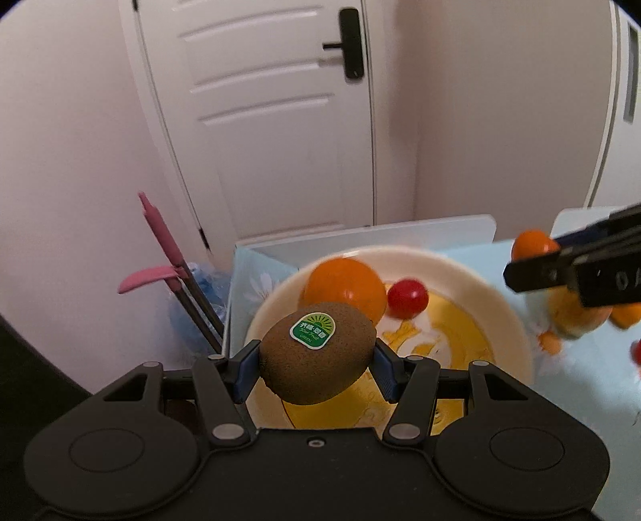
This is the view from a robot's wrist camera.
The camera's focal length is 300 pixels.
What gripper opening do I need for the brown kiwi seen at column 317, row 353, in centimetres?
around 5.6 cm

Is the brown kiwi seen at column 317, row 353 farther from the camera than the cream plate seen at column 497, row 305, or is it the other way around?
the cream plate

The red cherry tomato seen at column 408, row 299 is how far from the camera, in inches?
around 8.7 in

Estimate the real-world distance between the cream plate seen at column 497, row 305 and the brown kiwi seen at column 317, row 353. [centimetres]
around 15.9 cm

